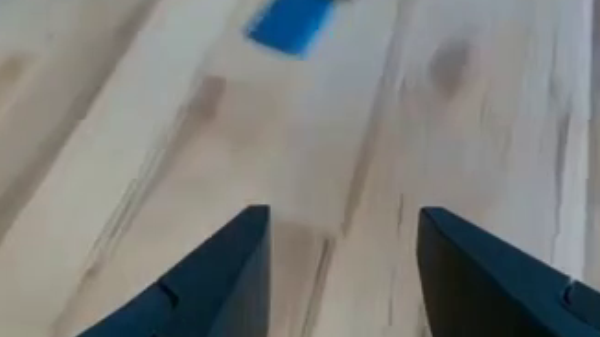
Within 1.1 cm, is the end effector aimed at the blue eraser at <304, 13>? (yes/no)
no
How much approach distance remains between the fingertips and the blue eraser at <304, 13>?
0.111 m
